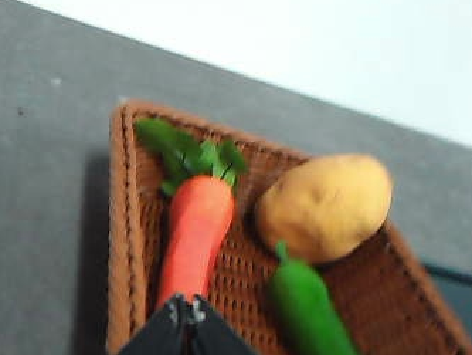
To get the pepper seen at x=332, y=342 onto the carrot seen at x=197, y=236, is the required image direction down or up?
up
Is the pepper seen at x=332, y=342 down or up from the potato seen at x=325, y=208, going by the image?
down
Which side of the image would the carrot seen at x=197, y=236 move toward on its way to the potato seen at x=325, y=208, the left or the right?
right
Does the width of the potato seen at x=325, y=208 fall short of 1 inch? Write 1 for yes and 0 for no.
0
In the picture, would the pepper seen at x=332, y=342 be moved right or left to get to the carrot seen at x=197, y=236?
left
